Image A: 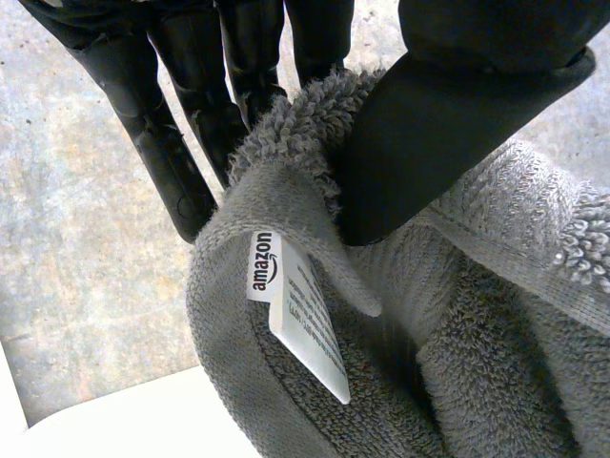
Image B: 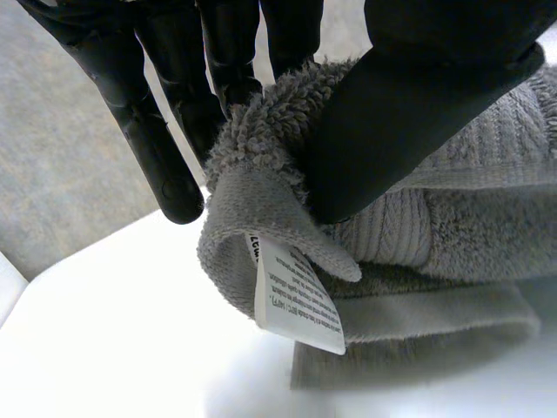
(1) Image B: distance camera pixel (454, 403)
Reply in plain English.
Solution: I'd say 171 millimeters.
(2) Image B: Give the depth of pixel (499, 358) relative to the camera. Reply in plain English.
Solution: It's about 181 millimeters away.
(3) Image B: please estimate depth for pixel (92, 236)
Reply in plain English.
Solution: I'd estimate 682 millimeters.
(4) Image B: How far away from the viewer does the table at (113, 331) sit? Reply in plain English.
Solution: The depth is 378 millimeters.
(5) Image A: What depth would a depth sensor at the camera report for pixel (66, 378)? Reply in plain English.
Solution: 619 millimeters, roughly.
